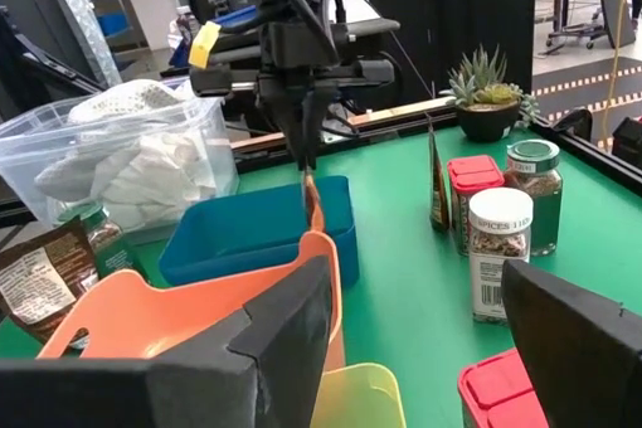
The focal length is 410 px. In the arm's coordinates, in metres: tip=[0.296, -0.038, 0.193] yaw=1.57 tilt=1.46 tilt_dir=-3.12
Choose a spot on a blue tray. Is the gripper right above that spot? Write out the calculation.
Blue tray: pixel (244, 232)
Going straight down, the gripper lands: below the picture
Gap right in the picture ≈ -0.199 m
Gap up in the picture ≈ 0.329 m
Picture right, in the arm's axes = (cos(yaw), sin(yaw)) = (cos(1.57), sin(1.57)) = (0.001, 1.000)
Picture up, in the arm's axes = (-sin(yaw), cos(yaw)) = (-1.000, 0.001)
Move = gap right * picture right + gap up * picture up = -0.199 * (0.001, 1.000) + 0.329 * (-1.000, 0.001) = (-0.329, -0.199) m
New position = tip + move = (0.296, -0.038) + (-0.329, -0.199) = (-0.033, -0.237) m
Length of the move = sqrt((-0.329)^2 + (-0.199)^2) = 0.385 m
Lined up (within 0.02 m)? 0.385 >= 0.02, so no
